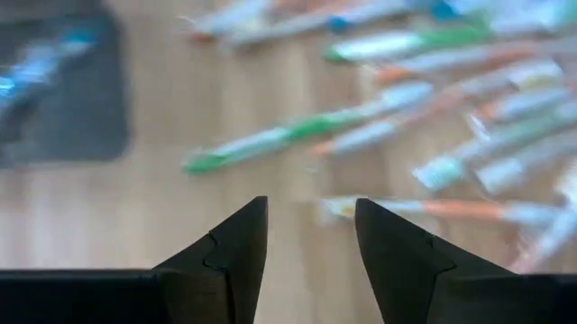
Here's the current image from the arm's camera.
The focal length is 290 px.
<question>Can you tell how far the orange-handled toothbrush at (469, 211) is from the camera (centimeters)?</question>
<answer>Close to 20.8 cm.</answer>
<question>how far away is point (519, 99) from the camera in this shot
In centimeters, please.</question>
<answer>20.9 cm from the camera.</answer>
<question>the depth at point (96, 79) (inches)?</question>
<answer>9.0 in.</answer>
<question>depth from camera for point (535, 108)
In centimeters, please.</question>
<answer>I'd estimate 20.8 cm.</answer>
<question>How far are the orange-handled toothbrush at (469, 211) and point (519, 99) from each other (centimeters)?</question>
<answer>I get 8.9 cm.</answer>
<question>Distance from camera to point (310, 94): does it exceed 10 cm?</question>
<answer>yes</answer>
